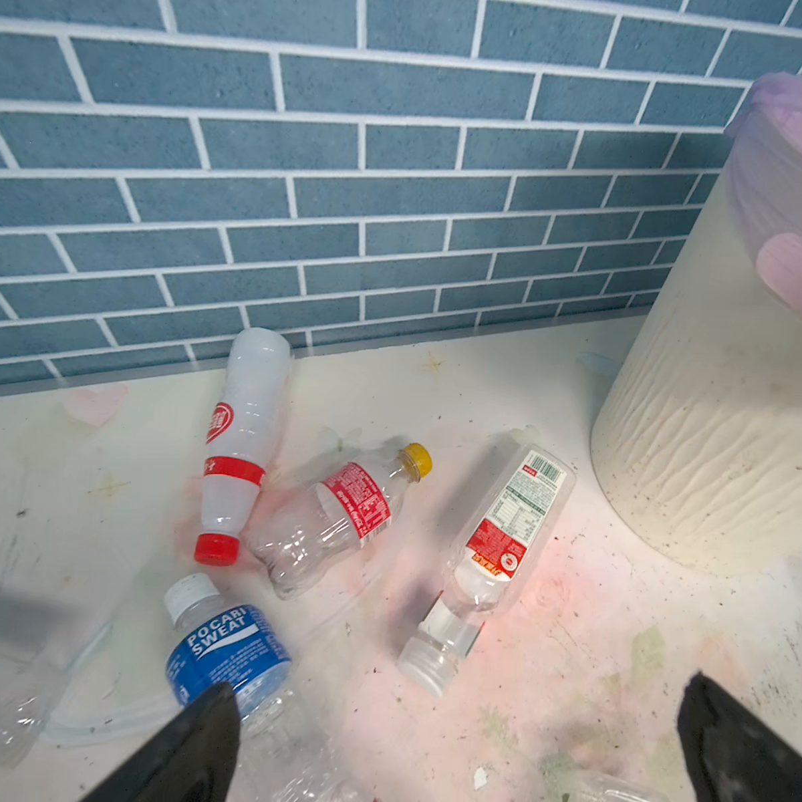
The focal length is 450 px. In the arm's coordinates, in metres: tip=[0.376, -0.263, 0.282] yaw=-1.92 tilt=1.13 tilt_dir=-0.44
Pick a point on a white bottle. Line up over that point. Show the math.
White bottle: pixel (250, 394)
Going straight down, the gripper lands at: (385, 765)
Gap right in the image ≈ -0.144 m
Gap up in the image ≈ 0.244 m
Image right, in the arm's axes = (cos(yaw), sin(yaw)) = (cos(-1.92), sin(-1.92)) = (-0.342, -0.940)
Image up, in the arm's axes = (-sin(yaw), cos(yaw)) = (0.940, -0.342)
Move = gap right × image right + gap up × image up = -0.144 × (-0.342, -0.940) + 0.244 × (0.940, -0.342) = (0.279, 0.052) m
New position = tip + move = (0.376, -0.263) + (0.279, 0.052) = (0.655, -0.211) m
Length of the move = √(0.279² + 0.052²) = 0.284 m
Lined up before moving (within 0.02 m)? 0.284 ≥ 0.02, so no
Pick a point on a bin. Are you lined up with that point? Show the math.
Bin: pixel (736, 431)
Going straight down, the gripper lands at: (385, 765)
Gap right in the image ≈ 0.211 m
Gap up in the image ≈ 0.167 m
Image right, in the arm's axes = (cos(yaw), sin(yaw)) = (cos(-1.92), sin(-1.92)) = (-0.342, -0.940)
Image up, in the arm's axes = (-sin(yaw), cos(yaw)) = (0.940, -0.342)
Move = gap right × image right + gap up × image up = 0.211 × (-0.342, -0.940) + 0.167 × (0.940, -0.342) = (0.085, -0.255) m
New position = tip + move = (0.376, -0.263) + (0.085, -0.255) = (0.461, -0.518) m
Length of the move = √(0.085² + (-0.255)²) = 0.269 m
Lined up (within 0.02 m)? 0.269 ≥ 0.02, so no
